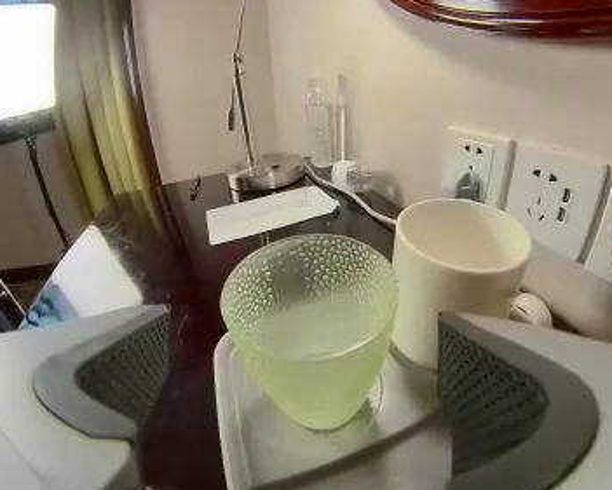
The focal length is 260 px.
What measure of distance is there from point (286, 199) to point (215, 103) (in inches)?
32.61

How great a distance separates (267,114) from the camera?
1.081 meters

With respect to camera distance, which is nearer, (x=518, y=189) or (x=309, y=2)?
(x=518, y=189)

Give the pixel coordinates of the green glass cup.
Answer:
[306, 342]

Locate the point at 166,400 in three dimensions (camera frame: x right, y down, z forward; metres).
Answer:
(-0.105, 0.124, 0.184)

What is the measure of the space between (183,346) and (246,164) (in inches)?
17.52

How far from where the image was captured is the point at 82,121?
0.894 m

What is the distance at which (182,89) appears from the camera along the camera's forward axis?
3.021 ft

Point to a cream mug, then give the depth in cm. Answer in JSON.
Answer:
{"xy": [461, 257], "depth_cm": 17.4}

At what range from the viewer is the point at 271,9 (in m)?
0.791

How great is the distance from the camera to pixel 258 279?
13.6 cm

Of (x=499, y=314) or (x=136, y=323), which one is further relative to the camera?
(x=499, y=314)

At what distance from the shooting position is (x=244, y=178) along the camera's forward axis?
1.702ft

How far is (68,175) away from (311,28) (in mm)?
1373

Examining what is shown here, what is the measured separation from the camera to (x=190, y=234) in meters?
0.392

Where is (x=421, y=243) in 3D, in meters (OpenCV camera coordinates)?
(0.077, 0.001, 0.171)

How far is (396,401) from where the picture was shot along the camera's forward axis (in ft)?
0.522

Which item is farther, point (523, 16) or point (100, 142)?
point (100, 142)

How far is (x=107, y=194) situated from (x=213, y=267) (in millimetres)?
1210
